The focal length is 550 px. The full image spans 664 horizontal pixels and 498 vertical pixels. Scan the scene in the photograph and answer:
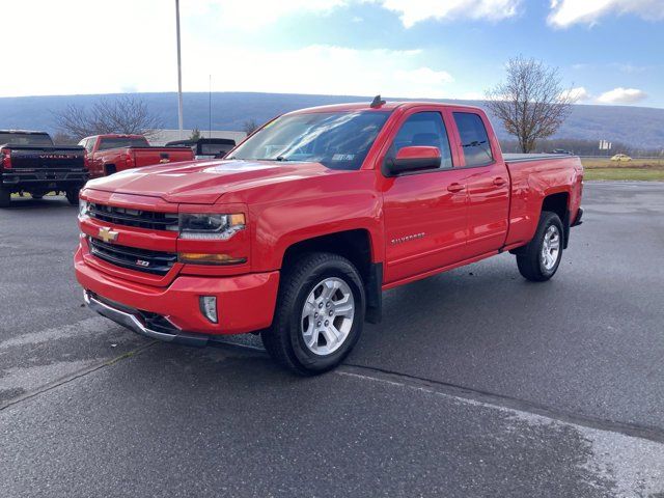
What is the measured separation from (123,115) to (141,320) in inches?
1668

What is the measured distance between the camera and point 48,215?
1266cm

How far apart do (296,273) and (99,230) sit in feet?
4.69

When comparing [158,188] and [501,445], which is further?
[158,188]

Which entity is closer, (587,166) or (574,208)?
(574,208)

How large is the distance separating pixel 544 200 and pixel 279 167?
3962 mm

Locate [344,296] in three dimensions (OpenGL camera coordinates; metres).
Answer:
(0.09, -0.34, -3.96)

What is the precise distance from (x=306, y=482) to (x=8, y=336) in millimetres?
3203

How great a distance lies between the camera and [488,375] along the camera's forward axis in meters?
3.87

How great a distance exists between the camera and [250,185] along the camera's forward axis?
3434 mm

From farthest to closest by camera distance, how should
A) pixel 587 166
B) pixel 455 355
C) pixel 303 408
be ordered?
pixel 587 166 > pixel 455 355 > pixel 303 408

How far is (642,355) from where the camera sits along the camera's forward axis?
4.24 metres

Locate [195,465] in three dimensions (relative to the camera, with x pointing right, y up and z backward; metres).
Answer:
(-0.68, -1.08, -2.78)

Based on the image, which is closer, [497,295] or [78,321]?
[78,321]

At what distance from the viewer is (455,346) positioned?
14.5 feet

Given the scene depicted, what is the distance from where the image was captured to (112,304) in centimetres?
370

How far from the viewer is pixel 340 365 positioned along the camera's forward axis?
406 cm

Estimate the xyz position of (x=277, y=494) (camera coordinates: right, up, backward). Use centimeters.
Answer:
(-25, -113, -256)

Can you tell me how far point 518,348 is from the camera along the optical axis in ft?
14.4

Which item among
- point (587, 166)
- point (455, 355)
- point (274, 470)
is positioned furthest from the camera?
point (587, 166)

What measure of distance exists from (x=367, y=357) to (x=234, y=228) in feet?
5.22

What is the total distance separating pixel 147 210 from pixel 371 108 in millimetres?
2206

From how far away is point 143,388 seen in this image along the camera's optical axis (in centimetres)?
363
